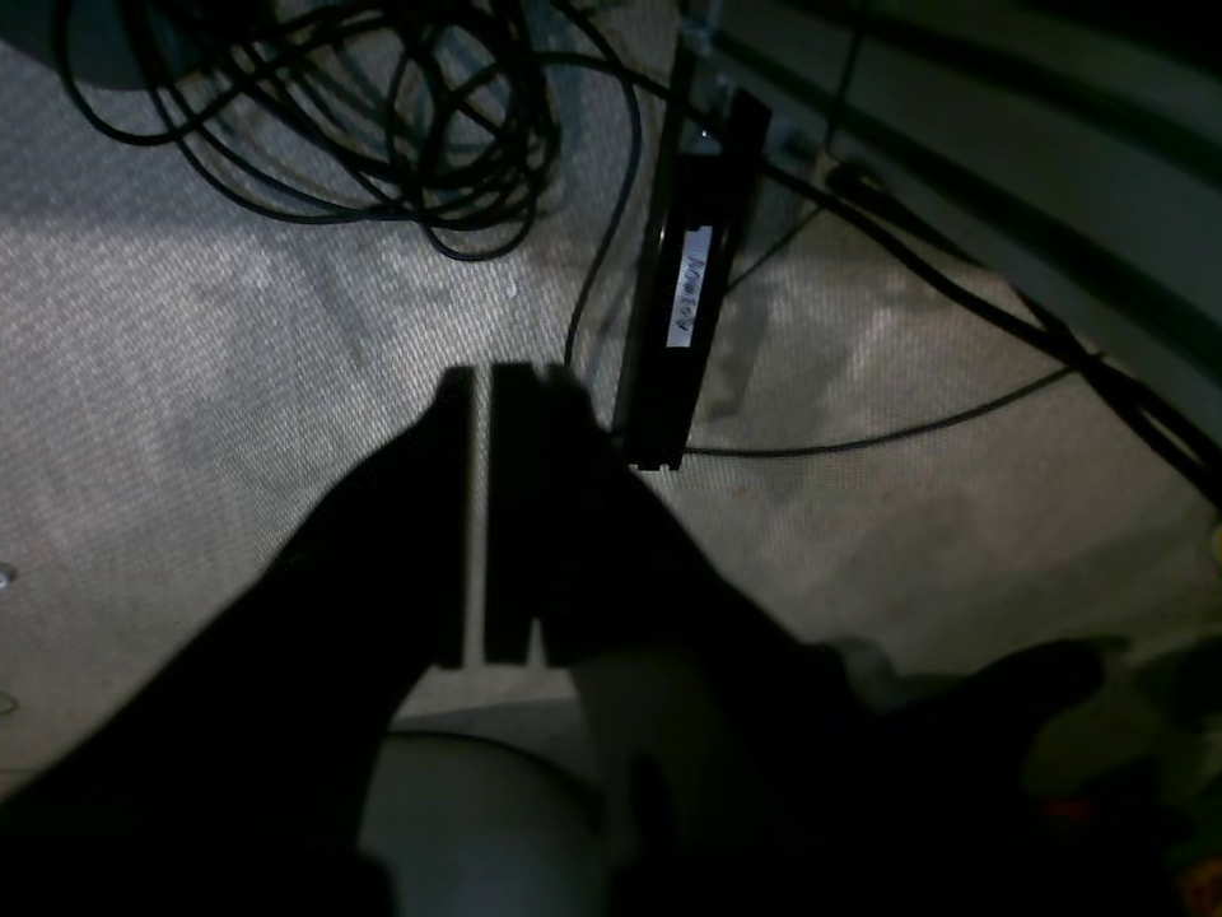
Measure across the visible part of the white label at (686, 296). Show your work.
Physical span ≈ 10.5 cm
Opposite edges: (678, 347), (699, 228)
Span in the image = √((699 - 678)² + (347 - 228)²) = 121 px
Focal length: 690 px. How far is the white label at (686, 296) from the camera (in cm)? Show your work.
Depth = focal length · physical span / span in the image = 690 · 10.5 / 121 = 59.9 cm
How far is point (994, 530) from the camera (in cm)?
86.7
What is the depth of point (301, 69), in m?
0.552
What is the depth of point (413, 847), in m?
1.058
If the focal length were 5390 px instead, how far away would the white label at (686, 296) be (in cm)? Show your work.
Depth = focal length · physical span / span in the image = 5390 · 10.5 / 121 = 467.7 cm
